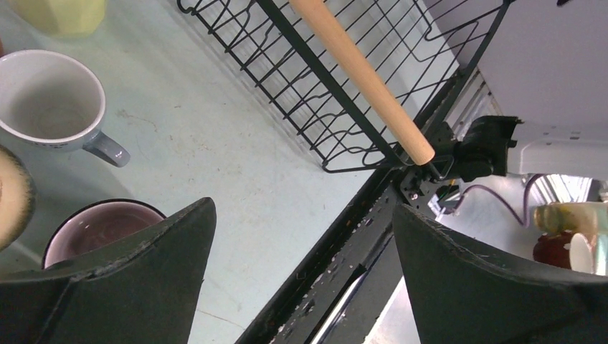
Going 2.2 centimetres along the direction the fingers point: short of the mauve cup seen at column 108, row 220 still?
yep
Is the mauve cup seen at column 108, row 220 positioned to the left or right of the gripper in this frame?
left
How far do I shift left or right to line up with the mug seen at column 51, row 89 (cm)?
left 21.2 centimetres
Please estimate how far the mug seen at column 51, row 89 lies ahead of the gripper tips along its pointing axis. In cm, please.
about 13.7 centimetres
